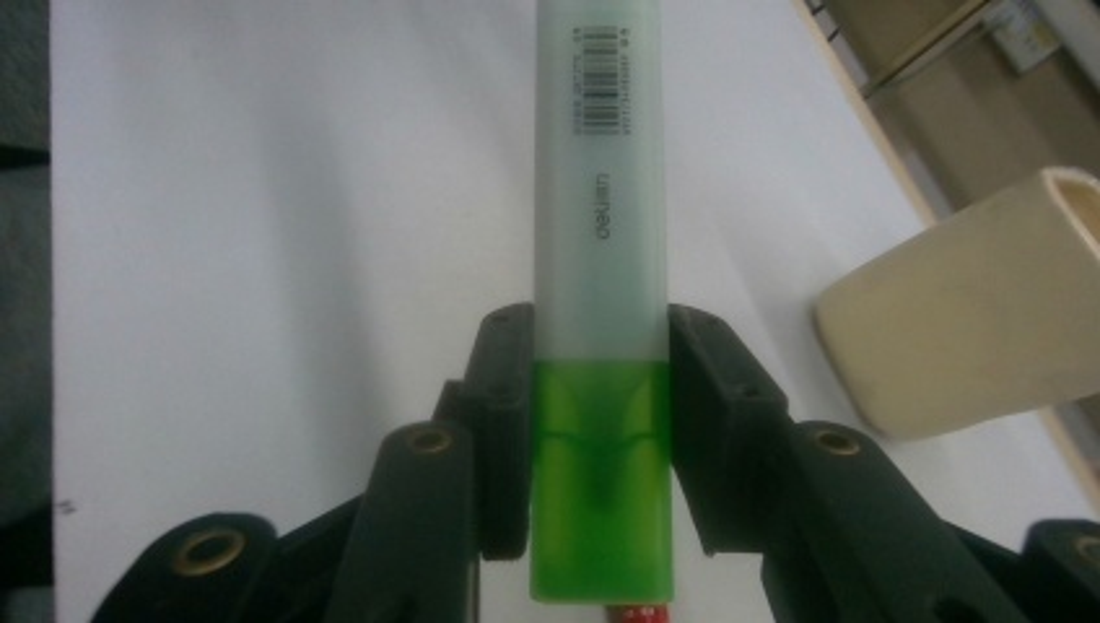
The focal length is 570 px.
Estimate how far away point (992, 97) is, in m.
1.25
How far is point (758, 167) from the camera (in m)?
0.34
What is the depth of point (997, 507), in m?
0.30
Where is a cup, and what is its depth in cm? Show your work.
Pixel: (961, 320)
Opposite edges: (949, 220), (998, 414)
Apparent span = √((998 - 949)² + (414 - 220)²) = 200 px
Actual span ≈ 8.2 cm
Distance = focal length × actual span / apparent span = 570 × 8.2 / 200 = 23.4 cm
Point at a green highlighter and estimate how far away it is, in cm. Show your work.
Pixel: (600, 523)
Opposite edges: (535, 302), (665, 302)
Apparent span = 665 - 535 = 130 px
Actual span ≈ 1.9 cm
Distance = focal length × actual span / apparent span = 570 × 1.9 / 130 = 8.3 cm
